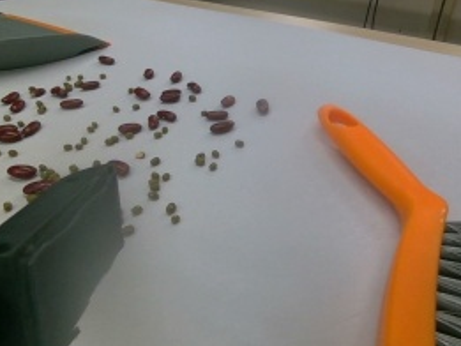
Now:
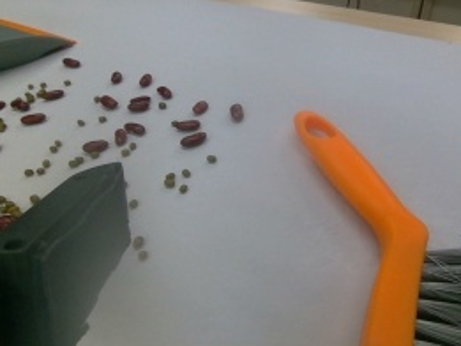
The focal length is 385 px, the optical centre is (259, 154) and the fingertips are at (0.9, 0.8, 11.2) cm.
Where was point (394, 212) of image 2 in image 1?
[415, 190]
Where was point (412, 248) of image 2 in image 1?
[432, 221]
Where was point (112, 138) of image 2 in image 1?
[145, 122]
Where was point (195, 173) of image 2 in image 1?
[223, 154]
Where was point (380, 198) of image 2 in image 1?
[402, 177]
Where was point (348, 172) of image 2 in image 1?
[371, 154]
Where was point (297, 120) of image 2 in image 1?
[321, 112]
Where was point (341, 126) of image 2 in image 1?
[363, 119]
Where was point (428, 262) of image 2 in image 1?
[450, 231]
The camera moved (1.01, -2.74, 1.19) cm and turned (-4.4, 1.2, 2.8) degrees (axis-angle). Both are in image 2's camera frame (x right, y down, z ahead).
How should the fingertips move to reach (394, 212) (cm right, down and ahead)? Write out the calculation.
In image 1: (415, 190)
Lens distortion: small
Corrected for the turn = (415, 190) rotated by (4.4, -1.2, -2.8) degrees = (406, 153)
Shift in y = 153 − 212 = -59 px
Pixels from centre = 153 − 154 = -1 px
Depth = (focal length × move down − pixels from centre × move ahead) ÷ shift = (385 × (-2.74) − (-1) × 1.19) ÷ (-59) = (-1054.9 − (-1.19)) ÷ (-59) = -1053.71 ÷ (-59) = 17.9 cm
Right of the camera = (x − centre x) × depth ÷ focal length = (394 − 259) × 17.9 ÷ 385 = 6.3 cm
Down from the camera = (y − centre y) × depth ÷ focal length = (212 − 154) × 17.9 ÷ 385 = 2.7 cm
From the fingertips = (right, down, depth) − fingertips = (6.3, 2.7, 17.9) − (0.9, 0.8, 11.2) = (5.4, 1.9, 6.7) cm
Would the fingertips close on that exact spot? no
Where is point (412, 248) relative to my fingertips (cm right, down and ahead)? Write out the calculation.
In image 1: (432, 221)
Lens distortion: small
Corrected for the turn = (432, 221) rotated by (4.4, -1.2, -2.8) degrees = (423, 182)
Shift in y = 182 − 248 = -66 px
Pixels from centre = 182 − 154 = 28 px
Depth = (focal length × move down − pixels from centre × move ahead) ÷ shift = (385 × (-2.74) − 28 × 1.19) ÷ (-66) = (-1054.9 − 33.32) ÷ (-66) = -1088.22 ÷ (-66) = 16.5 cm
Right of the camera = (x − centre x) × depth ÷ focal length = (412 − 259) × 16.5 ÷ 385 = 6.6 cm
Down from the camera = (y − centre y) × depth ÷ focal length = (248 − 154) × 16.5 ÷ 385 = 4.0 cm
From the fingertips = (right, down, depth) − fingertips = (6.6, 4.0, 16.5) − (0.9, 0.8, 11.2) = (5.7, 3.2, 5.3) cm
Would the fingertips close on that exact spot? no
